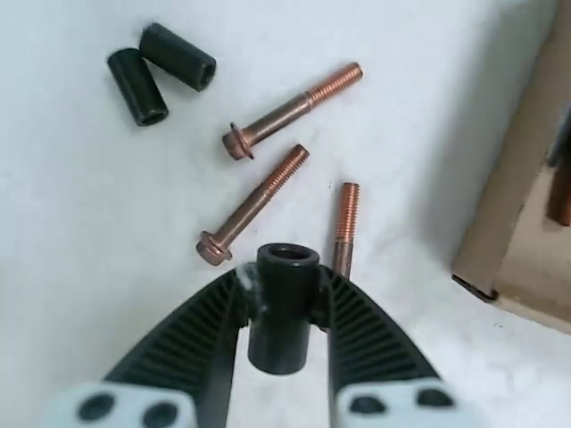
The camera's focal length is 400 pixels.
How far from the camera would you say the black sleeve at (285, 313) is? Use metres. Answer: 0.118 metres
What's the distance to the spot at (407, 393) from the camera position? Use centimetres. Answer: 7.7 centimetres
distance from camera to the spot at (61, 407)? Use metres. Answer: 0.071 metres
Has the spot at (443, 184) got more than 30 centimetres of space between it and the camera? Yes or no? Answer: no
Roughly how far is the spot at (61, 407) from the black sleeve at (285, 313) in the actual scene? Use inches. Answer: 2.4 inches
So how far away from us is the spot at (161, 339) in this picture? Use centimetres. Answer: 9.4 centimetres
